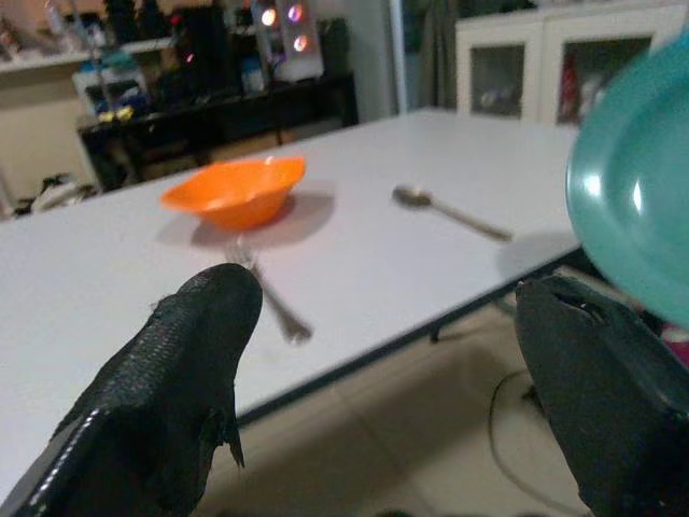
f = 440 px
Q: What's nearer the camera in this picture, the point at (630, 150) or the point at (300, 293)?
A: the point at (630, 150)
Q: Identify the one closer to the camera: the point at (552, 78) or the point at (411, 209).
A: the point at (411, 209)
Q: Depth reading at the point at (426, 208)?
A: around 504 mm
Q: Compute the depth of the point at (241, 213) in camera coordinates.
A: around 489 mm
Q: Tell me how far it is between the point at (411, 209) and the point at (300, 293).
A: around 191 mm
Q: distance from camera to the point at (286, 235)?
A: around 493 mm
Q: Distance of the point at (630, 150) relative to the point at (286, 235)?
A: around 330 mm
